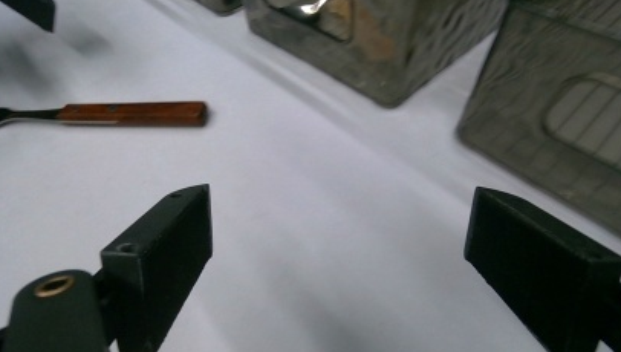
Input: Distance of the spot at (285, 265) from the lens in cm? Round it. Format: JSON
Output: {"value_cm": 15}
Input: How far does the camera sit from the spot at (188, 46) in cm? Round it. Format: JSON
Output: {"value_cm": 26}
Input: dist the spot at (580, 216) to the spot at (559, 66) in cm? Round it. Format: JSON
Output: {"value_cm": 7}
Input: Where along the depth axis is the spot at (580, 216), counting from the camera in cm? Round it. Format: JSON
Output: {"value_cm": 15}
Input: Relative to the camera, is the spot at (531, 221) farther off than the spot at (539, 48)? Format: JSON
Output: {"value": false}
